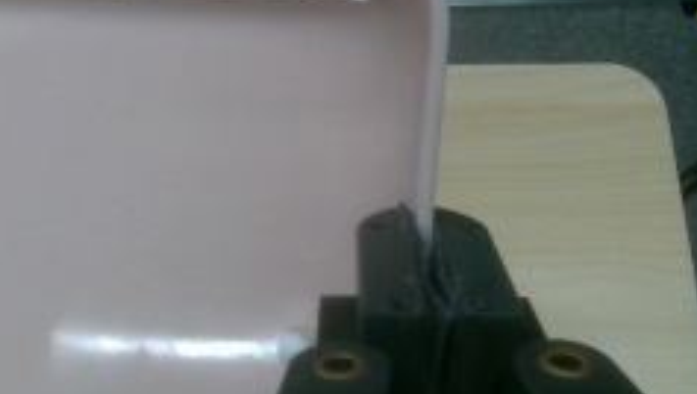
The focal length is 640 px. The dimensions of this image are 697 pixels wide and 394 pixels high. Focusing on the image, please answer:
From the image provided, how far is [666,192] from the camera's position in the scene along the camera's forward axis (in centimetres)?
27.3

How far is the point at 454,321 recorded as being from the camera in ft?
0.256

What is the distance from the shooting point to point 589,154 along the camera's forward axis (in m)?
0.284

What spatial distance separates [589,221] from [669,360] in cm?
6.3

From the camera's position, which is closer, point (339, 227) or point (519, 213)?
point (339, 227)

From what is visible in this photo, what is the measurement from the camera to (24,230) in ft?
0.584

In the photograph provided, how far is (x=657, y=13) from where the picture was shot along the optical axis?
1.038 meters

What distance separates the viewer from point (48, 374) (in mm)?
173

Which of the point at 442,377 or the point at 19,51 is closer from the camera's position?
the point at 442,377

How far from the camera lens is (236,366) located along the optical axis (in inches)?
6.47

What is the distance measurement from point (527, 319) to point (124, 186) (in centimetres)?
12.8

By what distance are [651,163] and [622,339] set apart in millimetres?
82

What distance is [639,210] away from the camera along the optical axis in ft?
0.888

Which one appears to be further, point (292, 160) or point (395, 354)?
point (292, 160)

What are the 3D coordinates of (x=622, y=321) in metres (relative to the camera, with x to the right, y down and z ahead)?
(0.109, 0.050, 0.252)

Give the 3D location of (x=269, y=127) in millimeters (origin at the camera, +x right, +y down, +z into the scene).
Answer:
(-21, -18, 169)

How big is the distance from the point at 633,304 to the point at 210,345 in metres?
0.175
